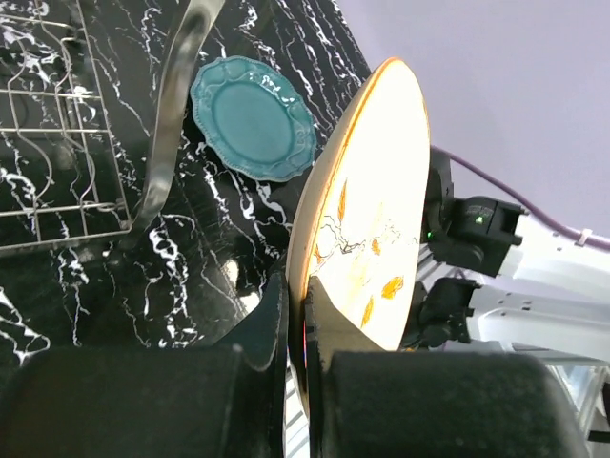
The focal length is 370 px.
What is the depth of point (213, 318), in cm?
45.2
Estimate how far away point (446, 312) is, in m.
0.50
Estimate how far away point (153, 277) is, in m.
0.42
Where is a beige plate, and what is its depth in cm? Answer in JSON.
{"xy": [355, 238], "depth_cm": 20.9}
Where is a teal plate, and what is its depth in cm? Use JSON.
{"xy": [253, 118], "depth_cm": 55.9}
